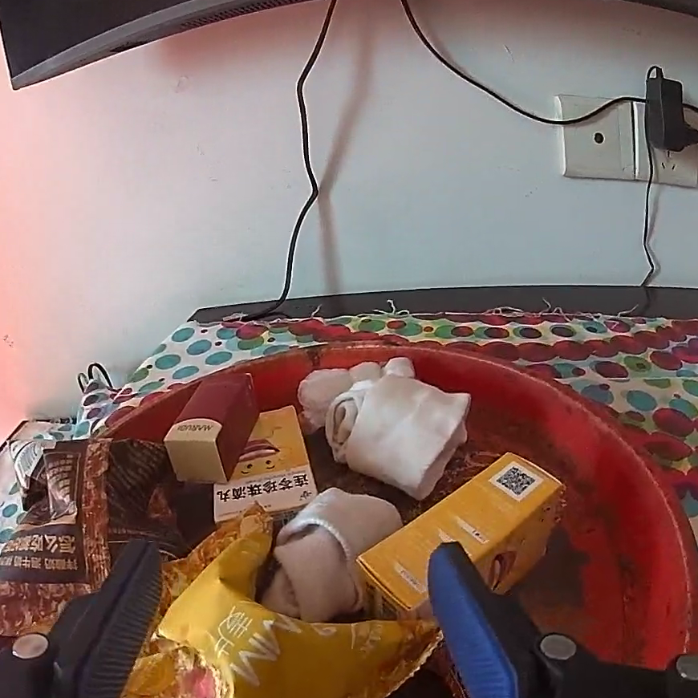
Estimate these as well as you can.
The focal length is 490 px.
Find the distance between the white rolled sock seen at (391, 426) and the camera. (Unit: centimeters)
About 24.9 cm.
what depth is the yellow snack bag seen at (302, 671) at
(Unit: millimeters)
About 127 mm.
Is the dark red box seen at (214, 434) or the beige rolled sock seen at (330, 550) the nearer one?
The beige rolled sock.
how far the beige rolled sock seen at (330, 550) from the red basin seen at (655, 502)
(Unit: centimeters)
About 14.9 cm.
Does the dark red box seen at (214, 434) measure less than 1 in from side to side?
No.
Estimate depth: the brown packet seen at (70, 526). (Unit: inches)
About 7.1 in.
